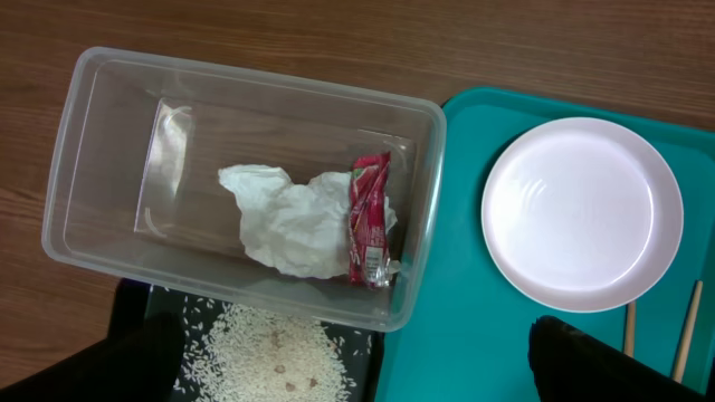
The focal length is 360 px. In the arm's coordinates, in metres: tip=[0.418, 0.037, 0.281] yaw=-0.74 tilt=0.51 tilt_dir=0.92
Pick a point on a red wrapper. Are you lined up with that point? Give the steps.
Red wrapper: pixel (369, 179)
Spot straight below the gripper: (371, 249)
Gap right in the image ≈ -0.002 m
Gap up in the image ≈ 0.067 m
Image right, in the arm's axes = (cos(yaw), sin(yaw)) = (cos(-0.74), sin(-0.74)) = (0.738, -0.674)
Image up, in the arm's axes = (-sin(yaw), cos(yaw)) = (0.674, 0.738)
Move = gap right * image right + gap up * image up = -0.002 * (0.738, -0.674) + 0.067 * (0.674, 0.738) = (0.044, 0.051) m
Target = tip + move = (0.418, 0.037) + (0.044, 0.051) = (0.462, 0.088) m
Length of the move = sqrt(0.044^2 + 0.051^2) = 0.067 m
Lined up (within 0.02 m)? 0.067 >= 0.02, so no
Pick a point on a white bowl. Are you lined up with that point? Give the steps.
White bowl: pixel (582, 202)
Spot straight below the gripper: (371, 249)
Gap right in the image ≈ 0.212 m
Gap up in the image ≈ 0.046 m
Image right, in the arm's axes = (cos(yaw), sin(yaw)) = (cos(-0.74), sin(-0.74)) = (0.738, -0.674)
Image up, in the arm's axes = (-sin(yaw), cos(yaw)) = (0.674, 0.738)
Move = gap right * image right + gap up * image up = 0.212 * (0.738, -0.674) + 0.046 * (0.674, 0.738) = (0.187, -0.109) m
Target = tip + move = (0.418, 0.037) + (0.187, -0.109) = (0.605, -0.072) m
Length of the move = sqrt(0.187^2 + (-0.109)^2) = 0.216 m
Lined up (within 0.02 m)? 0.216 >= 0.02, so no
